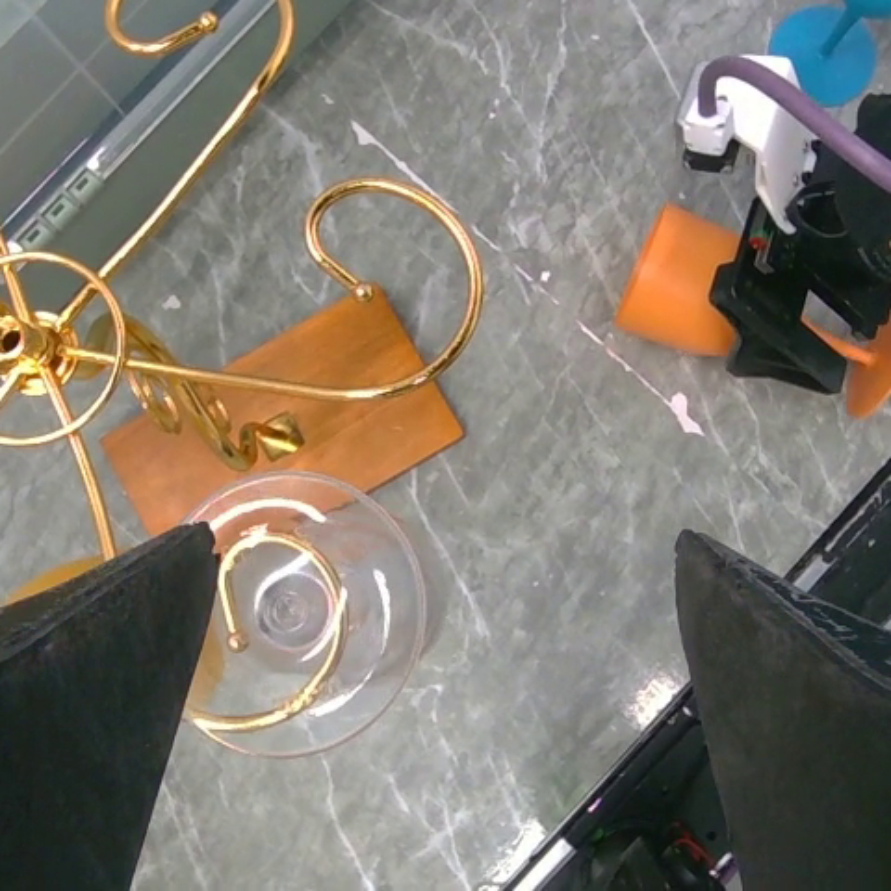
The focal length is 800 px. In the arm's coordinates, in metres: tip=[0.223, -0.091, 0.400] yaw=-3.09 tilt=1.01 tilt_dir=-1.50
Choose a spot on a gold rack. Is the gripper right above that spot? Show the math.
Gold rack: at (30, 348)
Spot straight below the gripper: (484, 550)
Gap right in the image ≈ -0.119 m
Gap up in the image ≈ 0.053 m
Image right, in the arm's axes = (cos(yaw), sin(yaw)) = (cos(-3.09), sin(-3.09)) = (-0.999, -0.052)
Image up, in the arm's axes = (-sin(yaw), cos(yaw)) = (0.052, -0.999)
Move = gap right * image right + gap up * image up = -0.119 * (-0.999, -0.052) + 0.053 * (0.052, -0.999) = (0.122, -0.047) m
Target = tip + move = (0.223, -0.091) + (0.122, -0.047) = (0.345, -0.138) m
Length of the move = sqrt(0.122^2 + (-0.047)^2) = 0.131 m
Lined up (within 0.02 m)? 0.131 >= 0.02, so no
